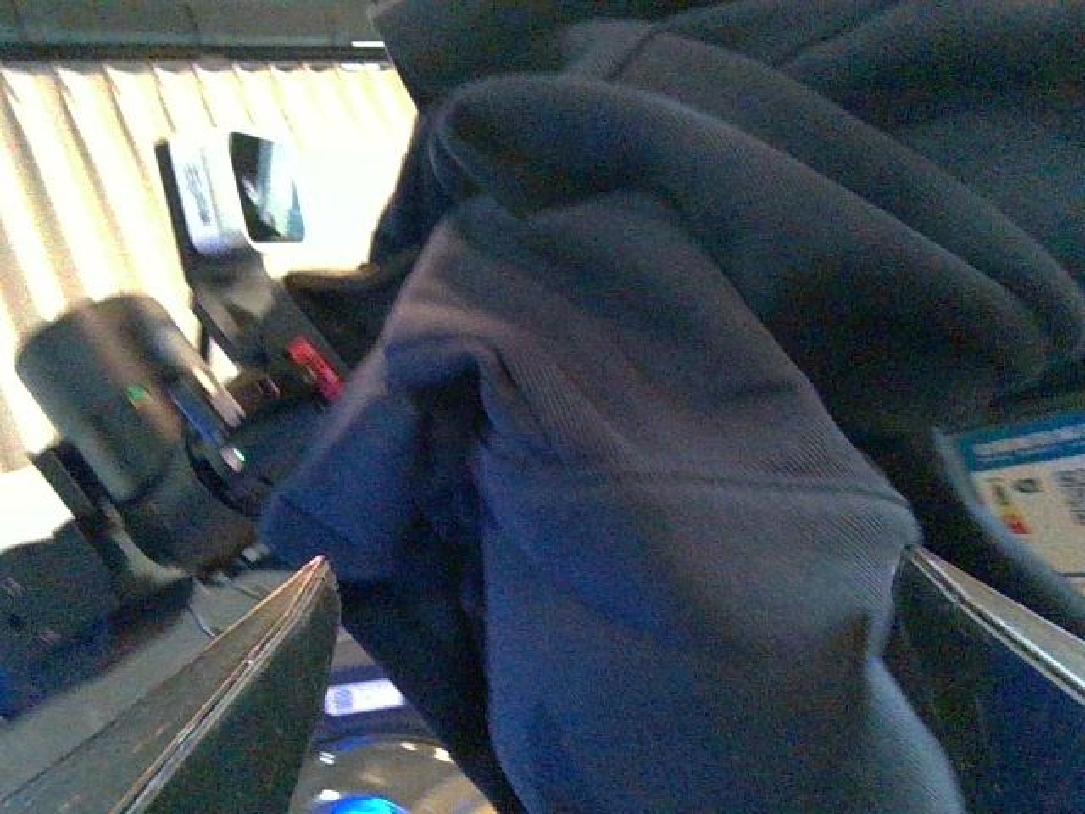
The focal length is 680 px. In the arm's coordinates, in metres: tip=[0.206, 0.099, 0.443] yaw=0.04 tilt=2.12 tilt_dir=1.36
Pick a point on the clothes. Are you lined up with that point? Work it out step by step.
Clothes: at (678, 507)
Going straight down, the gripper lands at: (616, 620)
Offset right in the image ≈ 0.015 m
Offset up in the image ≈ -0.002 m
Image right, in the arm's axes = (cos(yaw), sin(yaw)) = (cos(0.04), sin(0.04)) = (0.999, 0.040)
Image up, in the arm's axes = (-sin(yaw), cos(yaw)) = (-0.040, 0.999)
Move = offset right * image right + offset up * image up = 0.015 * (0.999, 0.040) + (-0.002) * (-0.040, 0.999) = (0.015, -0.001) m
Target = tip + move = (0.206, 0.099) + (0.015, -0.001) = (0.221, 0.098) m
Length of the move = sqrt(0.015^2 + (-0.001)^2) = 0.015 m
Lined up (within 0.02 m)? 0.015 < 0.02, so yes
